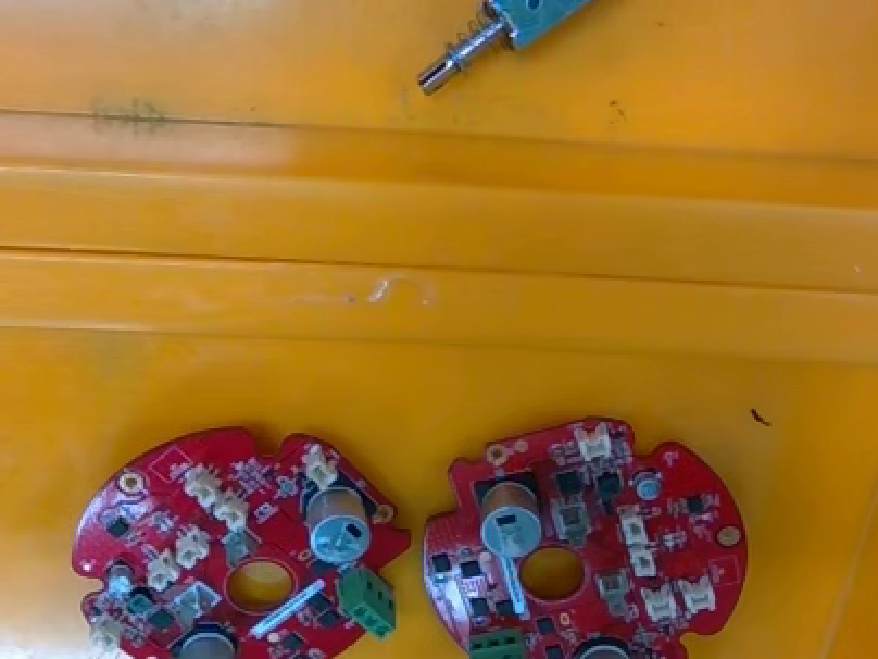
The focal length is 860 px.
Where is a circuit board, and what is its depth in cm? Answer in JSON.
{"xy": [653, 551], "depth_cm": 24.2}
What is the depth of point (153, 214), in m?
0.15
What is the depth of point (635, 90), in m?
0.21
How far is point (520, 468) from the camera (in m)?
0.24
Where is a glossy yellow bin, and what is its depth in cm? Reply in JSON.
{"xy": [131, 96], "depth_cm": 20.6}
